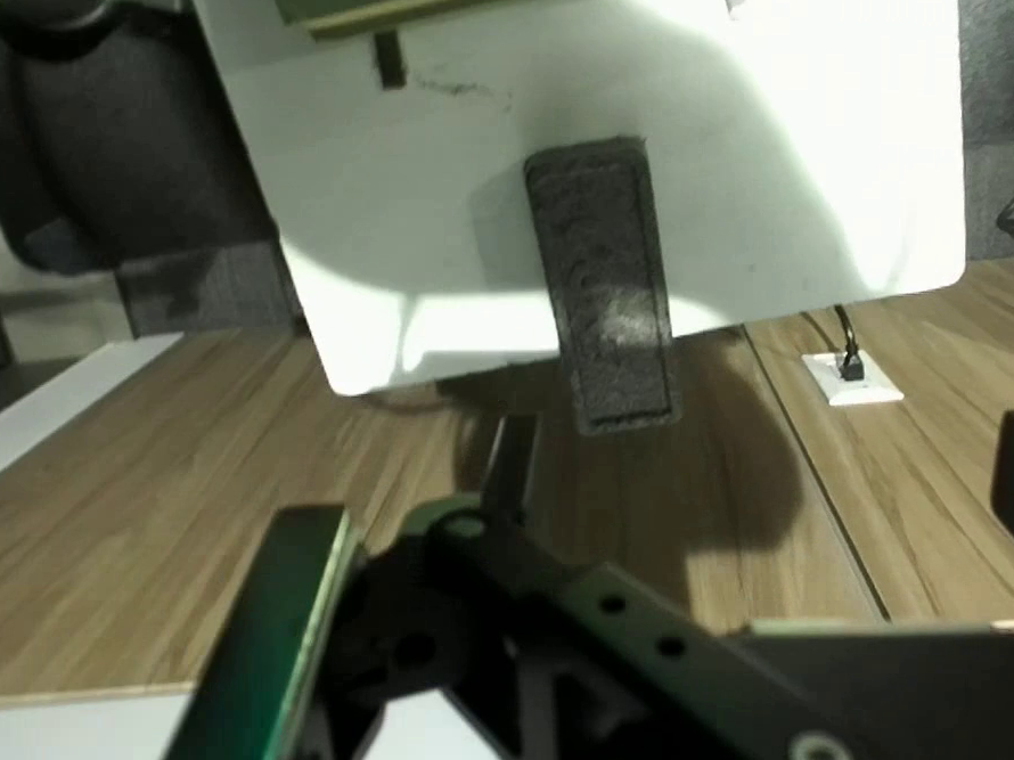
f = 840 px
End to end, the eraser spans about 125 mm.
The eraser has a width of 49 mm.
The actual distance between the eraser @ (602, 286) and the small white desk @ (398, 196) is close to 100 mm.
